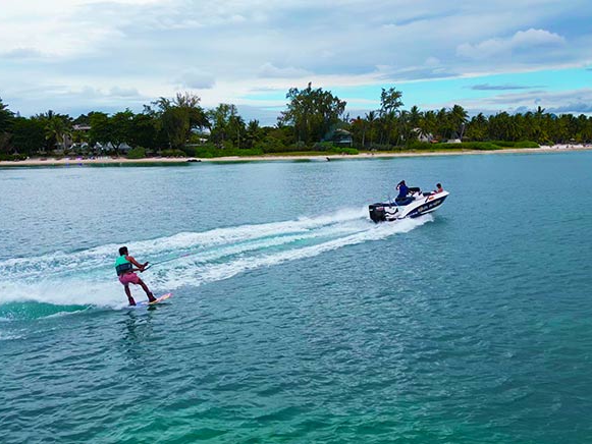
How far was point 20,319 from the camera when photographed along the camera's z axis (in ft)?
57.9

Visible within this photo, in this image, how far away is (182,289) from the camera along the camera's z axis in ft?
69.7

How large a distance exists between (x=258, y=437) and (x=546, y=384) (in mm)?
6402

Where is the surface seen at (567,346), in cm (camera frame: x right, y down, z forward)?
(675, 311, 1523)

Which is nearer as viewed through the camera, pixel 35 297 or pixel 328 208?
pixel 35 297

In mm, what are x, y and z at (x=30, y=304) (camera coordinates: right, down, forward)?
(-8203, 2562, 18706)

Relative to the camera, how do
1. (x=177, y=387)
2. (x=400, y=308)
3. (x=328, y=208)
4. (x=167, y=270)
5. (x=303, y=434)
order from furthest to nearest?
1. (x=328, y=208)
2. (x=167, y=270)
3. (x=400, y=308)
4. (x=177, y=387)
5. (x=303, y=434)

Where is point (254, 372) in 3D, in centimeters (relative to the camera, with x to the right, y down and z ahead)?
(-96, 345, 1396)

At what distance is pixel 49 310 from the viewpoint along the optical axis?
725 inches

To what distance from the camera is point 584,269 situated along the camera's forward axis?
76.4 ft

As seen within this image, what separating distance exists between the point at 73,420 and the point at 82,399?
0.90 m

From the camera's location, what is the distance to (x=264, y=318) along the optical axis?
18008 millimetres

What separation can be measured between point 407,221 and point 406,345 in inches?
857

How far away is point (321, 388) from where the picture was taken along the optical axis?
1303cm

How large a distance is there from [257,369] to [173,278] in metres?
9.37

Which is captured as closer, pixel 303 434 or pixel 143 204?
pixel 303 434

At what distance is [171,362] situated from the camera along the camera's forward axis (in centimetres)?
1468

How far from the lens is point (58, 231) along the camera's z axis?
35000 mm

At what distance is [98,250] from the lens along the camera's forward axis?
2806cm

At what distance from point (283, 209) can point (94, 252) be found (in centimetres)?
1868

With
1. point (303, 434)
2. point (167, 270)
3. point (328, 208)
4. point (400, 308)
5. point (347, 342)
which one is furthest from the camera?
point (328, 208)

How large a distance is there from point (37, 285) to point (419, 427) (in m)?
14.7
